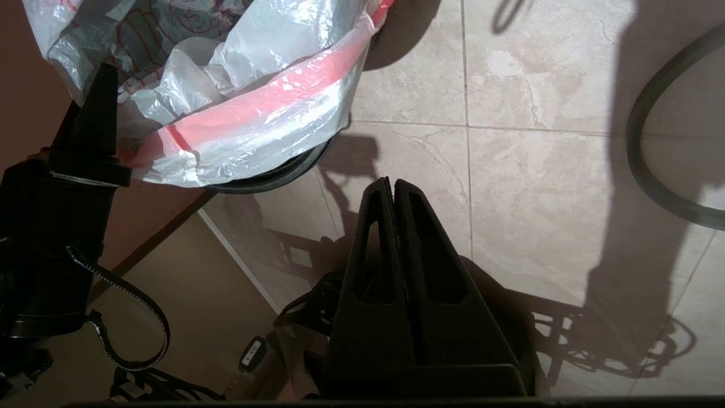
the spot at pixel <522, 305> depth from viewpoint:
70.4 centimetres
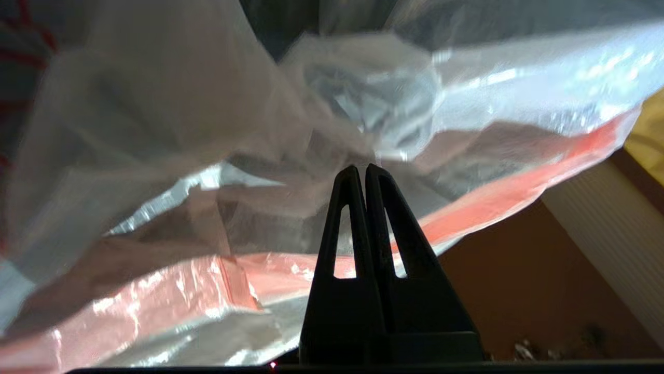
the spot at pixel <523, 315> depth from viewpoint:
91.9 centimetres
